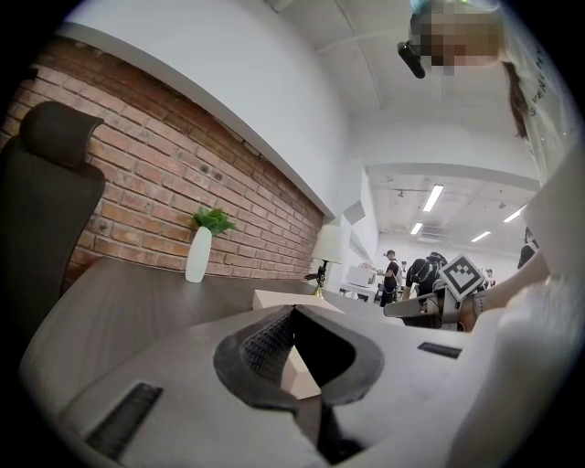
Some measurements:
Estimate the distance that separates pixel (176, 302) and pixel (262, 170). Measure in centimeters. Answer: 75 cm.
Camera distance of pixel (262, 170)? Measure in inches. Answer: 30 in.
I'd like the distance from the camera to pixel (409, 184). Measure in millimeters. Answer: 2582 mm.
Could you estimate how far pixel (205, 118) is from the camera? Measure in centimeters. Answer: 45 cm.
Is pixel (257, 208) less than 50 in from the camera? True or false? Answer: True.
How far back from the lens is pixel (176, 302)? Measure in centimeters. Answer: 27 cm.
